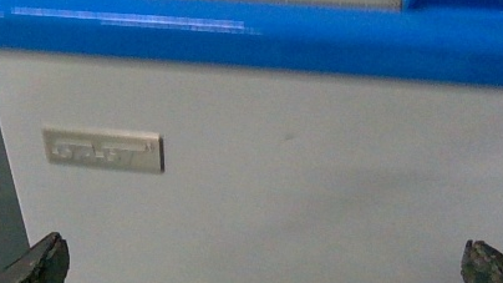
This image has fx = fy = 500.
Determine the axial distance between the fingertips and the fridge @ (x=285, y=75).
Options: 0.154 metres | 0.311 metres | 0.443 metres | 0.219 metres

0.154 metres

How far does the fridge sit to either side of the jaws?
Options: 0.024 metres left | 0.024 metres right

0.024 metres right

